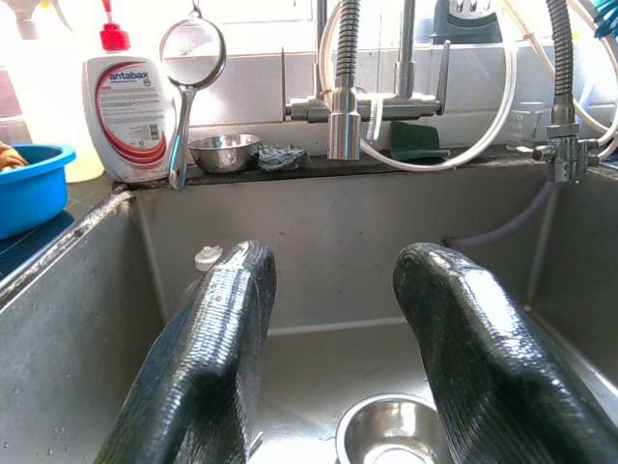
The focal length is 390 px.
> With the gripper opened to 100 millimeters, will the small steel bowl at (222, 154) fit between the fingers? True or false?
True.
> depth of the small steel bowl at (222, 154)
Looks like 43.7 centimeters.
